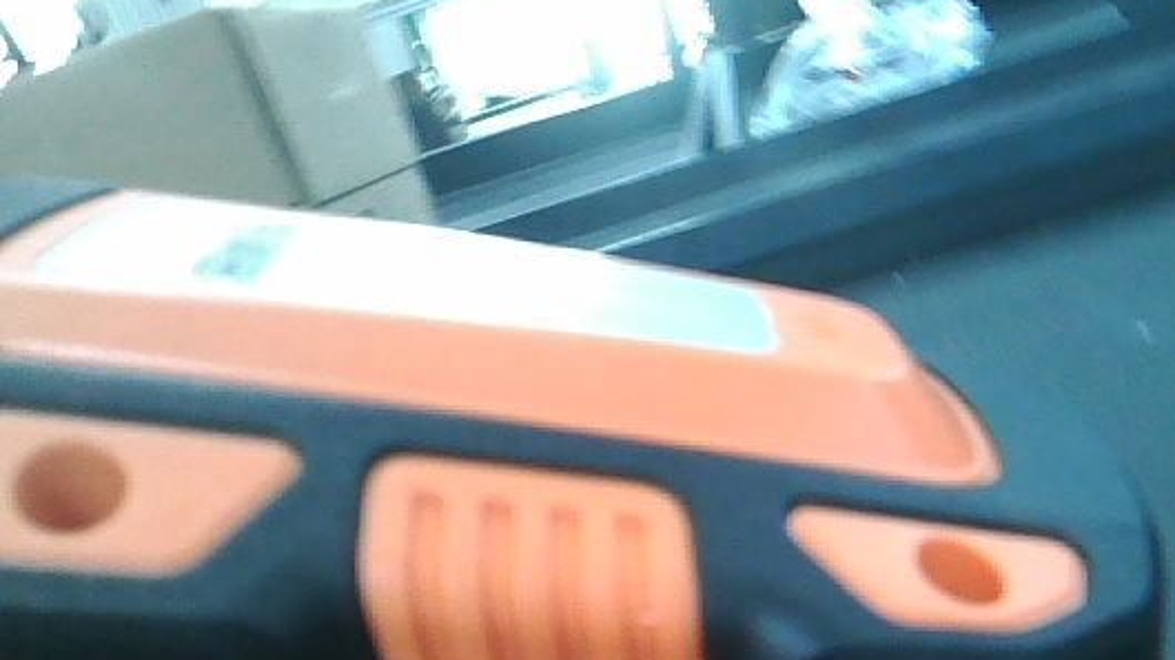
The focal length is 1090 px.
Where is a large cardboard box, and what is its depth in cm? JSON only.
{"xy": [233, 105], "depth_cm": 75.0}
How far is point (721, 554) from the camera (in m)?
0.067
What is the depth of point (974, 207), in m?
0.748
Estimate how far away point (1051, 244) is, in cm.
72.0
